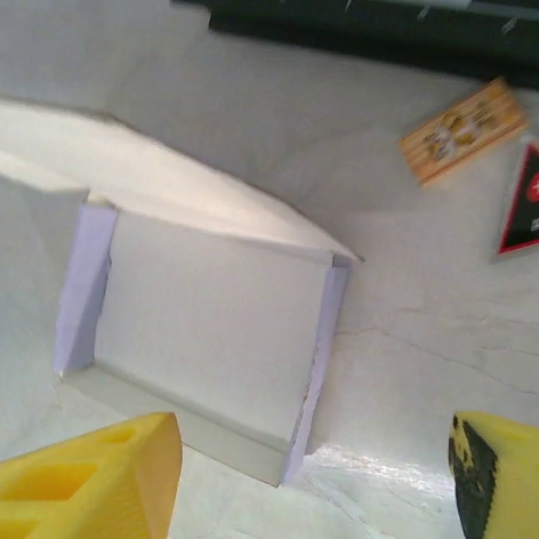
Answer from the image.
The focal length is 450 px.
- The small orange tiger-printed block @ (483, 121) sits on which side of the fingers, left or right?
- Right.
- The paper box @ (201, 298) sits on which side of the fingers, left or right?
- Left.
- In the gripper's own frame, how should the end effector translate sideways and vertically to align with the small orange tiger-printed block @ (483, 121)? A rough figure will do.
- Right 9 centimeters, up 4 centimeters.
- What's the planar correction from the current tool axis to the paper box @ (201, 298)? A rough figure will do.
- Left 8 centimeters, down 9 centimeters.
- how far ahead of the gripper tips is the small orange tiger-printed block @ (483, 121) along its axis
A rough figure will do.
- Around 17 centimeters.
